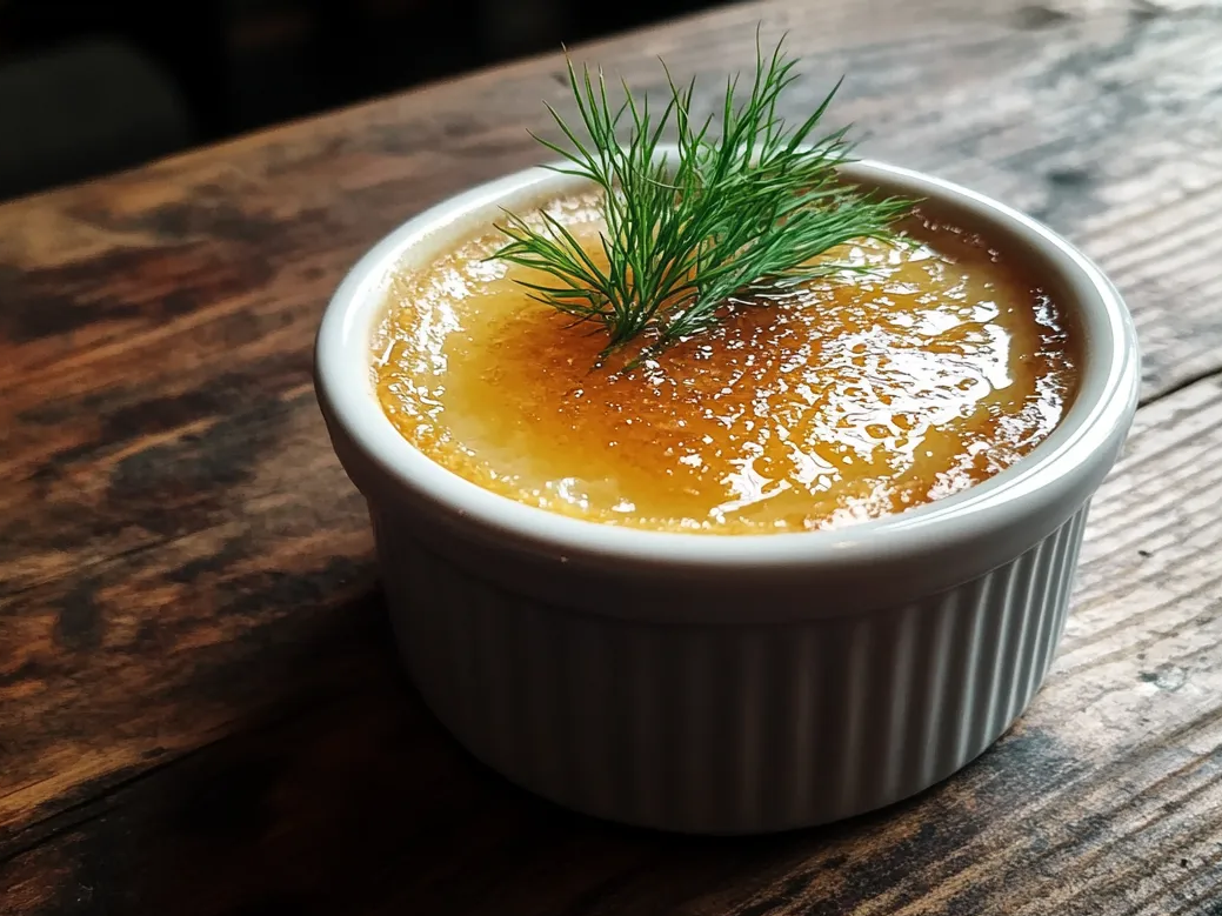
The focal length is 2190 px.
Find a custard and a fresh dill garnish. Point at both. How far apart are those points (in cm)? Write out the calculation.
Custard: at (733, 388), depth ~ 25.6 cm
Fresh dill garnish: at (694, 206), depth ~ 27.1 cm
Gap in the image plane ~ 2.4 cm
Depth gap = 27.1 - 25.6 = 1.5 cm
Total distance = sqrt(gap in the image plane**2 + depth gap**2) = sqrt(2.4**2 + 1.5**2) = 2.8 cm
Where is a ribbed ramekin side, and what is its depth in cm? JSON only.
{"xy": [726, 689], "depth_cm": 23.5}
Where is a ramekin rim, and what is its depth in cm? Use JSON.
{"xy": [733, 550], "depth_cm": 22.4}
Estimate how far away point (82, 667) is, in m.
0.271
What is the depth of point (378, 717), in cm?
26.5
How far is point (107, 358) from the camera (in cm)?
33.0
